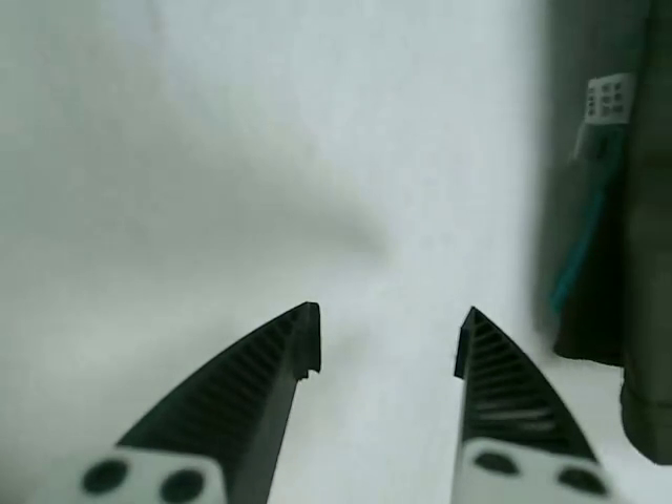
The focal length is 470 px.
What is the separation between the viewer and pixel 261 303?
0.510 ft

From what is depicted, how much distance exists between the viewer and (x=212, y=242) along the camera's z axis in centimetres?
15.2

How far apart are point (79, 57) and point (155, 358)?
95 mm

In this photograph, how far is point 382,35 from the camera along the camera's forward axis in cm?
14.9

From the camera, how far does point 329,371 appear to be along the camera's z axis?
0.16 meters

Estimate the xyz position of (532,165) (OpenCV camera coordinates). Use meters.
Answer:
(0.063, -0.029, 0.159)

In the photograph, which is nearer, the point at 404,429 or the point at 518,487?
the point at 518,487

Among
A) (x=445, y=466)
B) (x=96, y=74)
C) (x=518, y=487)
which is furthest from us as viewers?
(x=445, y=466)

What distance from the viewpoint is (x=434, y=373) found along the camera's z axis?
6.45 inches

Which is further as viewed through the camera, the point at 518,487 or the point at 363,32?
the point at 363,32

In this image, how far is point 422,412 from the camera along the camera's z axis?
6.50 inches

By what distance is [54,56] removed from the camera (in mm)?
141

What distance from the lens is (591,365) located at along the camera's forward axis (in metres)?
0.17

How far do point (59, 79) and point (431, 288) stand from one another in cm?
13.2

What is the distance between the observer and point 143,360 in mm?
154

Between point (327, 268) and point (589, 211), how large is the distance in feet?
0.29

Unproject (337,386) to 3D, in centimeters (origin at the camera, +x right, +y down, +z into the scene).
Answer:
(-0.3, 4.6, 16.1)

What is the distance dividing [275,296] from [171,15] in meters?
0.09

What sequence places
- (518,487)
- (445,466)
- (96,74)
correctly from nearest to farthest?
(518,487) < (96,74) < (445,466)

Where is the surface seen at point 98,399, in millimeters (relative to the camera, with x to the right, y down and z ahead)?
(-80, 48, 154)

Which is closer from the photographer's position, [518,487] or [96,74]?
[518,487]

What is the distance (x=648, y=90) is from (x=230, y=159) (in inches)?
4.89

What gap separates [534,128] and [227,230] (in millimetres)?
106
